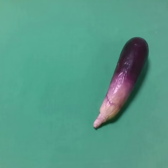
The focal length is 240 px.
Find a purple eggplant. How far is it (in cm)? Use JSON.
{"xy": [124, 79], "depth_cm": 35.7}
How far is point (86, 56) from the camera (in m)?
0.416
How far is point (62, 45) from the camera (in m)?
0.424
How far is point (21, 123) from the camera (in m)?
0.348
